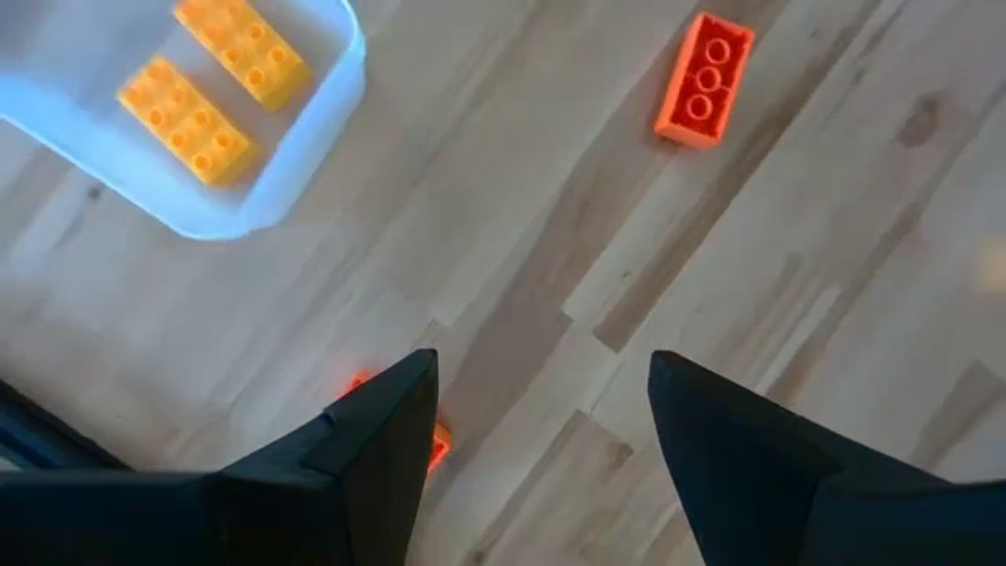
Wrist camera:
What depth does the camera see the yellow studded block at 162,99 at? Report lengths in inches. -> Roughly 10.3 in from the viewpoint.
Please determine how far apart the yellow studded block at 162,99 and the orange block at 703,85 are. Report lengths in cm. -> Around 29.2 cm.
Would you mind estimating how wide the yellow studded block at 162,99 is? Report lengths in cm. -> My estimate is 3.1 cm.
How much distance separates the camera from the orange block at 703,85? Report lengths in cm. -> The camera is 28.6 cm from the orange block at 703,85.
